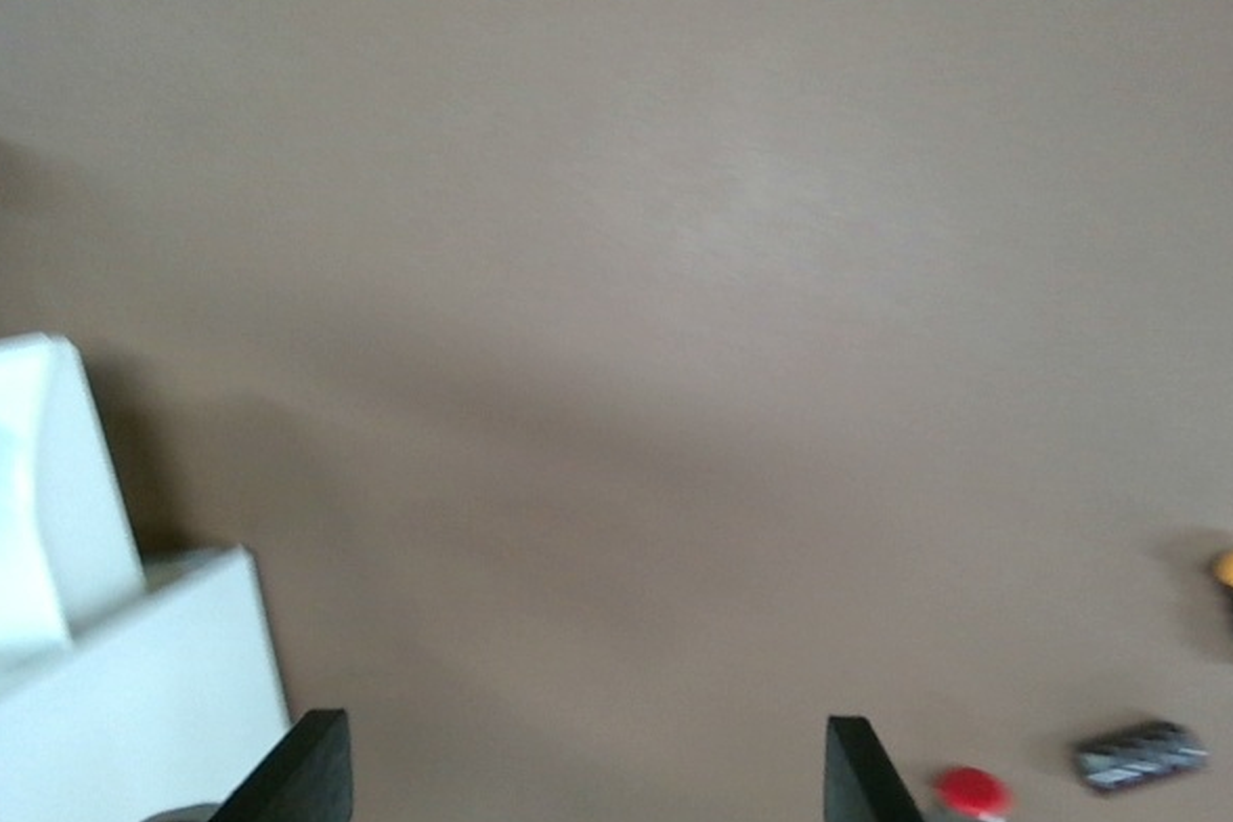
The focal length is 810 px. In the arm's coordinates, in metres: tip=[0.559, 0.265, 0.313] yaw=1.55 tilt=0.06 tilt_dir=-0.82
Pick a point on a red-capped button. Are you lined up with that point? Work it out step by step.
Red-capped button: at (974, 789)
Where the gripper would land: (647, 459)
Error right in the picture ≈ 0.195 m
Error up in the picture ≈ -0.202 m
Picture right, in the arm's axes = (cos(yaw), sin(yaw)) = (cos(1.55), sin(1.55)) = (0.021, 1.000)
Picture up, in the arm's axes = (-sin(yaw), cos(yaw)) = (-1.000, 0.021)
Move = error right × picture right + error up × picture up = 0.195 × (0.021, 1.000) + (-0.202) × (-1.000, 0.021) = (0.206, 0.191) m
Target = tip + move = (0.559, 0.265) + (0.206, 0.191) = (0.765, 0.456) m
Distance to move = √(0.206² + 0.191²) = 0.281 m
Lined up (within 0.02 m)? 0.281 ≥ 0.02, so no
